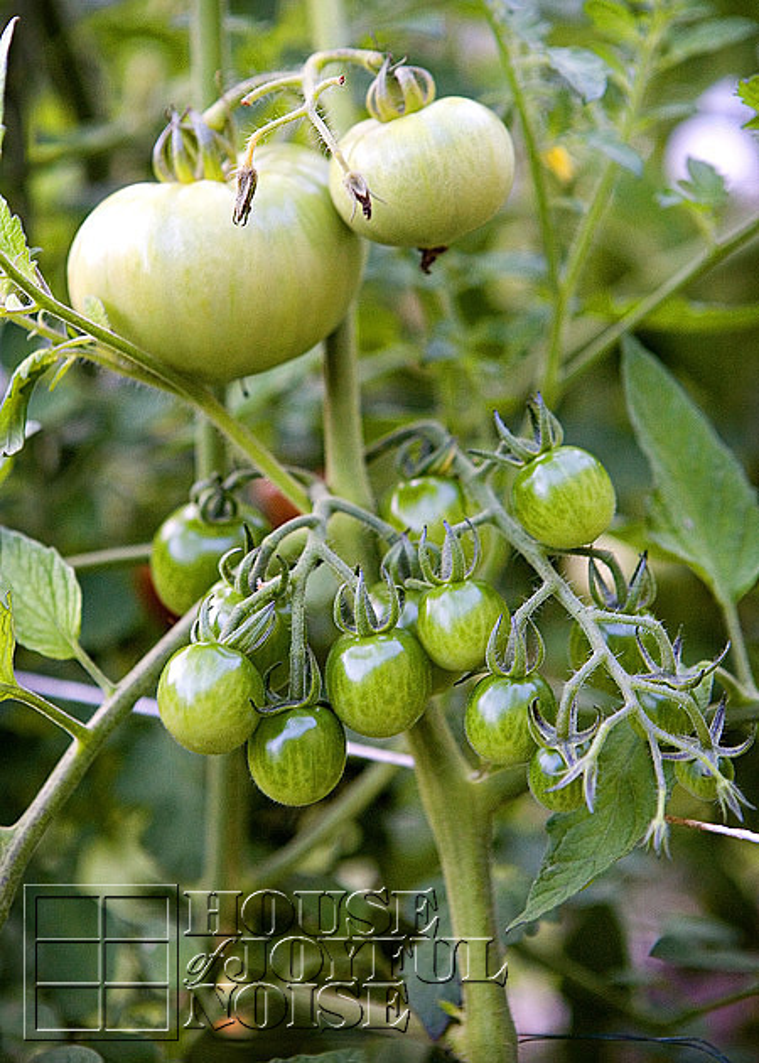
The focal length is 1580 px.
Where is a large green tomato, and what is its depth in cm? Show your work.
Pixel: (221, 269)
Opposite edges: (69, 282), (363, 255)
Apparent size = sqrt((363 - 69)^2 + (282 - 255)^2) = 295 px
Actual size: about 7.5 cm
Depth = focal length * actual size / apparent size = 1580 * 7.5 / 295 = 40.2 cm
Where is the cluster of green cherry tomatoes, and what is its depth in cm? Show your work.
Pixel: (385, 636)
Opposite edges: (172, 657), (709, 682)
Apparent size = sqrt((709 - 172)^2 + (682 - 657)^2) = 538 px
Actual size: about 12.7 cm
Depth = focal length * actual size / apparent size = 1580 * 12.7 / 538 = 37.3 cm
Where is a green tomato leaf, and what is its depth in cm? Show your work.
Pixel: (596, 827)
Opposite edges: (511, 928), (646, 746)
Apparent size = sqrt((646 - 511)^2 + (928 - 746)^2) = 227 px
Actual size: about 5.5 cm
Depth = focal length * actual size / apparent size = 1580 * 5.5 / 227 = 38.3 cm
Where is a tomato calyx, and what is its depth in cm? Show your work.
Pixel: (193, 151)
Opposite edges: (154, 149), (233, 151)
Apparent size = sqrt((233 - 154)^2 + (151 - 149)^2) = 79 px
Actual size: about 2.1 cm
Depth = focal length * actual size / apparent size = 1580 * 2.1 / 79 = 42.0 cm
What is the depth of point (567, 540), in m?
0.383
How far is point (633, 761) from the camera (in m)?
0.389
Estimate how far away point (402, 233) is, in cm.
40.0
